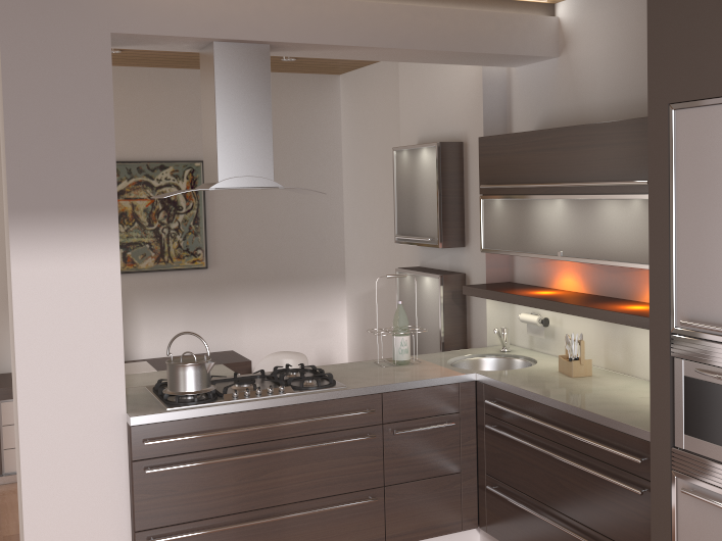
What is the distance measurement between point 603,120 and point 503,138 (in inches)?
19.4

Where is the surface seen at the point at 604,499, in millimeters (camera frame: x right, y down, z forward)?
(932, 879, 3448)

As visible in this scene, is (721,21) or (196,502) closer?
(721,21)

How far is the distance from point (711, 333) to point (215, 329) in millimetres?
4625

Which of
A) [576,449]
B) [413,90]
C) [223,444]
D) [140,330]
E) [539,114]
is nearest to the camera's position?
[576,449]

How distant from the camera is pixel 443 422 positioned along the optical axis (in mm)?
4252

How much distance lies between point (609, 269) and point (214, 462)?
1976 millimetres

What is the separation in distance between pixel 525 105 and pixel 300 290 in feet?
9.56

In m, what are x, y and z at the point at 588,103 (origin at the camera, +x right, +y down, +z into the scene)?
(1.09, -0.80, 4.26)

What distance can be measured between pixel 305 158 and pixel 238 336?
4.79ft

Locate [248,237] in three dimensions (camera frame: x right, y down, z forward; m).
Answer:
(-0.85, -0.25, 6.94)

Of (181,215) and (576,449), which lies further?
(181,215)

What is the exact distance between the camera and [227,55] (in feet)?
12.7

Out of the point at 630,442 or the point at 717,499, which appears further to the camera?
the point at 630,442

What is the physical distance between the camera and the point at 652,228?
3037 mm

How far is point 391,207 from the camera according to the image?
6.39 metres

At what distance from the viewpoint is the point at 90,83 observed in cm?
361

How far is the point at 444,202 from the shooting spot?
5077 mm

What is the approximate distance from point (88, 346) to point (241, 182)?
922 millimetres

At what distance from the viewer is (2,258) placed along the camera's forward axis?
20.6ft

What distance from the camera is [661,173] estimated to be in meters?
2.98

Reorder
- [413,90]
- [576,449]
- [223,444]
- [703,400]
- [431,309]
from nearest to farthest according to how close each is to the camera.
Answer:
[703,400], [576,449], [223,444], [431,309], [413,90]

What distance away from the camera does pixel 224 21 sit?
379 cm
